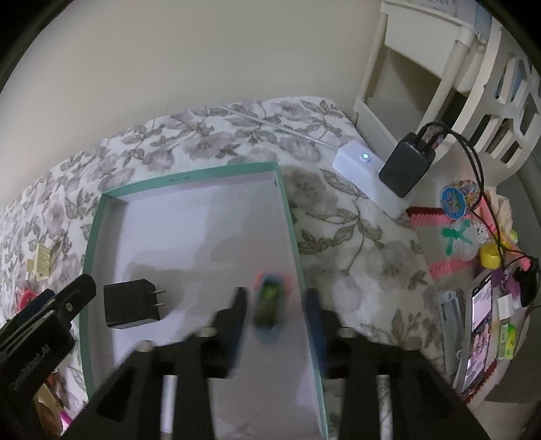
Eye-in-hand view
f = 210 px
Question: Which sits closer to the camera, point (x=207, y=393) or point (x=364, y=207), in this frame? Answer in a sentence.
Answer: I'd say point (x=207, y=393).

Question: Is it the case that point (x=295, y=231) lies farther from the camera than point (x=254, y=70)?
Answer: No

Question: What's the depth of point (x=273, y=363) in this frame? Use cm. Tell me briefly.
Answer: Somewhere near 15.9 centimetres.

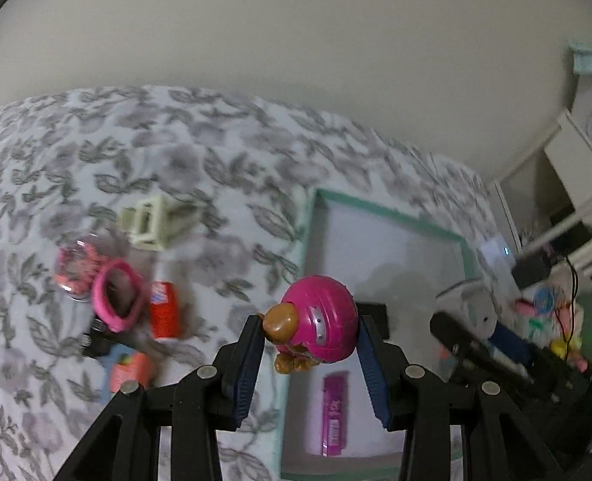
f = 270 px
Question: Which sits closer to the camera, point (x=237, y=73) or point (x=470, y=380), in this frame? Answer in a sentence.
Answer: I'd say point (x=470, y=380).

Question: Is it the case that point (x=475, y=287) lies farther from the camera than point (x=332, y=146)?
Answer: No

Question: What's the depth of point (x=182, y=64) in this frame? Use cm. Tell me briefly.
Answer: Somewhere near 35.0 centimetres.

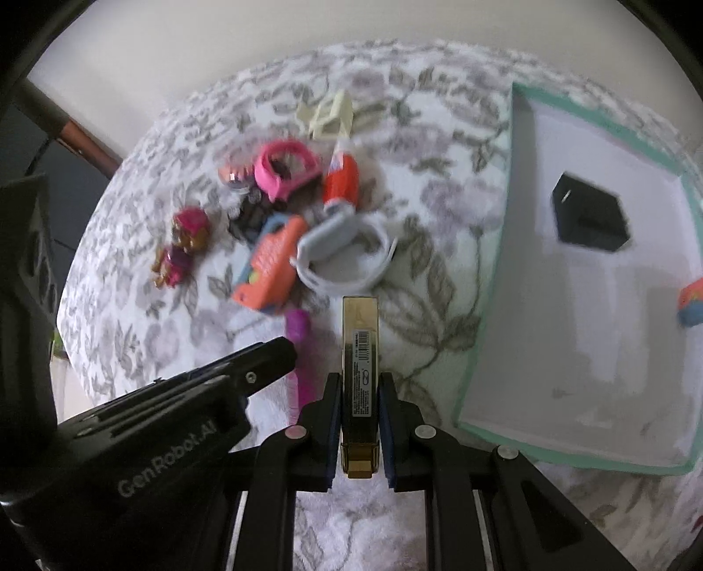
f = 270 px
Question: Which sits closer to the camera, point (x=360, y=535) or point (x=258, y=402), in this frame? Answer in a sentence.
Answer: I'd say point (x=360, y=535).

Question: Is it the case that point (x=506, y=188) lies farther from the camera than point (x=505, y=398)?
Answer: Yes

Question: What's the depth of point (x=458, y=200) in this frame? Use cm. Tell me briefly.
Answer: Somewhere near 16.9 centimetres.

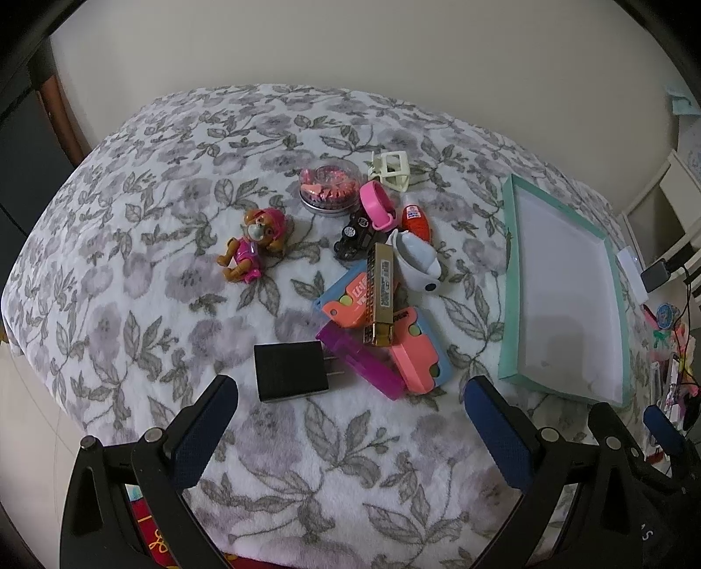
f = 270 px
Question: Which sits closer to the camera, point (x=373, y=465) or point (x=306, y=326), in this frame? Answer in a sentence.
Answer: I'd say point (x=373, y=465).

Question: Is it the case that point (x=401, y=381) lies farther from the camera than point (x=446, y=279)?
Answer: No

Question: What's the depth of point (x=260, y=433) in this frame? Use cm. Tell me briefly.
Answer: Somewhere near 18.6 centimetres.

